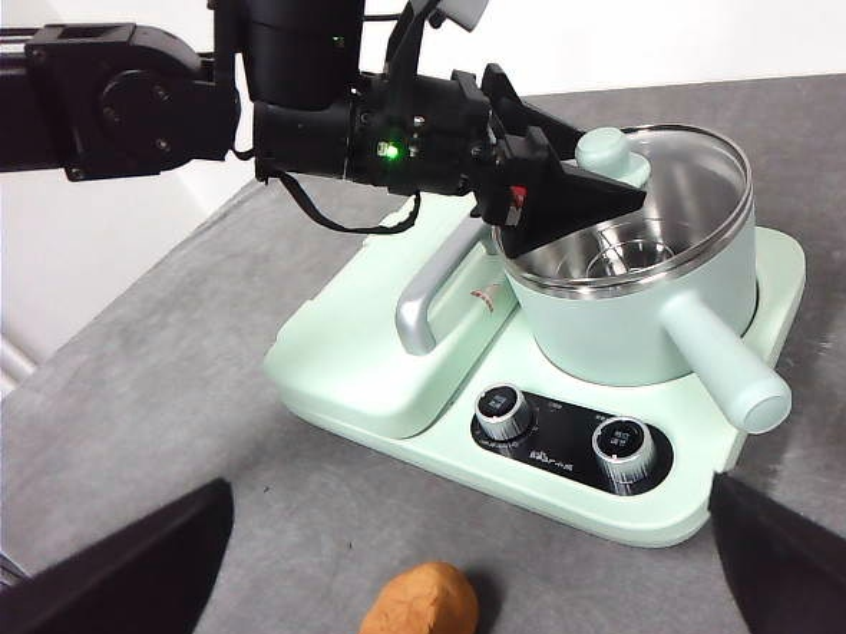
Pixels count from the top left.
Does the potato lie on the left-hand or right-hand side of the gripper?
left

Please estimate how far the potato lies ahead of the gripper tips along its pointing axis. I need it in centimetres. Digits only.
17.6

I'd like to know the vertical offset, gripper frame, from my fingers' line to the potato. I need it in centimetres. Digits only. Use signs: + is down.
+20.7

